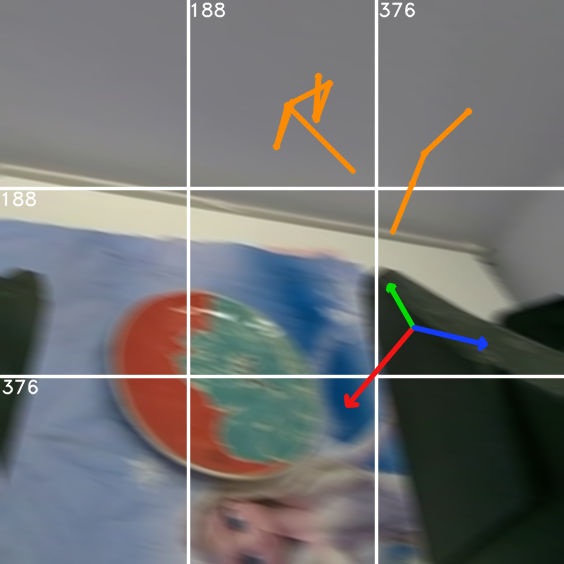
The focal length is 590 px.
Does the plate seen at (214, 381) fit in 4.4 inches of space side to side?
No.
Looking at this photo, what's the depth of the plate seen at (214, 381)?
23 inches.
